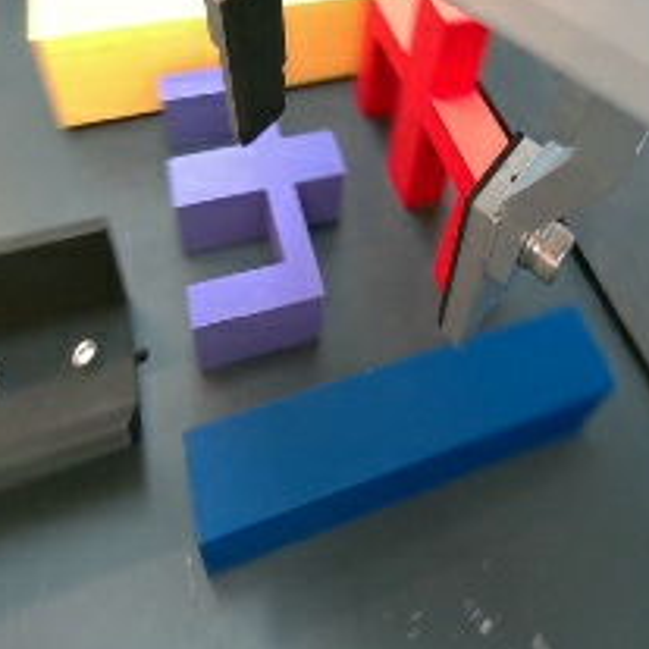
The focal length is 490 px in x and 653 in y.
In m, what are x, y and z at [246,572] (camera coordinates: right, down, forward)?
(-0.035, 0.082, 0.218)

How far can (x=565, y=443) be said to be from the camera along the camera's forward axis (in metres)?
0.259

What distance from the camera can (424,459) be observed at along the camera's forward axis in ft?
0.687

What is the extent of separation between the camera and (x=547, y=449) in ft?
0.841

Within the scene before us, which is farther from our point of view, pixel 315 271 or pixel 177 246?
pixel 177 246

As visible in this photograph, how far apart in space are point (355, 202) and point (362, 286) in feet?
0.175

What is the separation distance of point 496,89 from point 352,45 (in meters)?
0.113

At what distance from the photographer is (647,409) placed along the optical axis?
0.273 m

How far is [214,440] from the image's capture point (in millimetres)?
204

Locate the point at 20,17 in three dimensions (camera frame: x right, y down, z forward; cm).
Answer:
(-24.4, -18.5, 38.3)

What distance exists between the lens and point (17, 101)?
0.339 m

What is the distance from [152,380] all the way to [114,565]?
7.0cm

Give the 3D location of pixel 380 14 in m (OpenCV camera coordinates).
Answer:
(0.036, -0.149, 0.308)

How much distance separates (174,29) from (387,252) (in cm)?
17.5

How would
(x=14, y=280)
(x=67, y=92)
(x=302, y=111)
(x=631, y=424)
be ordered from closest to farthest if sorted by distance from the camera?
(x=14, y=280), (x=631, y=424), (x=67, y=92), (x=302, y=111)

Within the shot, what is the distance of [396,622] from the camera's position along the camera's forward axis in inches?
8.44

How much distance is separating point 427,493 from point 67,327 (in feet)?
0.646

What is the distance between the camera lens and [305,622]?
211mm

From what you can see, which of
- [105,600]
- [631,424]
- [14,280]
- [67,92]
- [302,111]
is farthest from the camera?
[302,111]

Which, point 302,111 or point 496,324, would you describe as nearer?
point 496,324

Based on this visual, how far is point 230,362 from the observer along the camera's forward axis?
262mm

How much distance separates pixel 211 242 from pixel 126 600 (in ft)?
0.499

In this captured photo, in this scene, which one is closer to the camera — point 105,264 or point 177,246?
point 105,264
